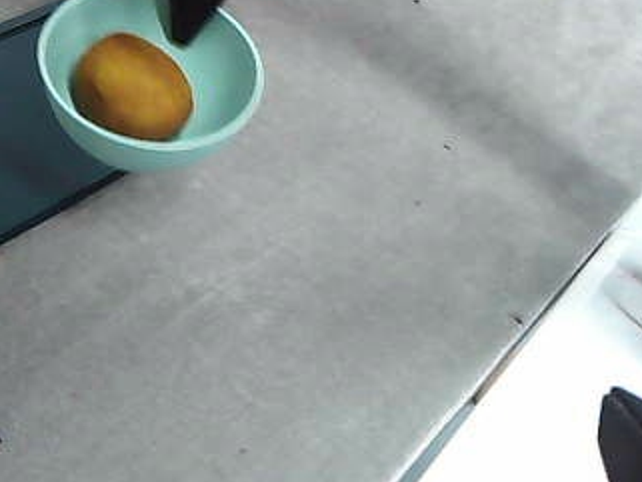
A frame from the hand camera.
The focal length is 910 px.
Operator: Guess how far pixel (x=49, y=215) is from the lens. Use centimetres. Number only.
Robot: 54.2
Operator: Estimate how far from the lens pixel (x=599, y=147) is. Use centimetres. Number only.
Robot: 73.4
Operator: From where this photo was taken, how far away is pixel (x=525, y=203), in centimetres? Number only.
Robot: 66.4
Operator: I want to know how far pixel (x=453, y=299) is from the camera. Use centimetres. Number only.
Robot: 58.2
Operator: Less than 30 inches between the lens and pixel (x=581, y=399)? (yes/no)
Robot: Yes
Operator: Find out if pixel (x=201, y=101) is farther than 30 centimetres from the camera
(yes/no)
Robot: Yes
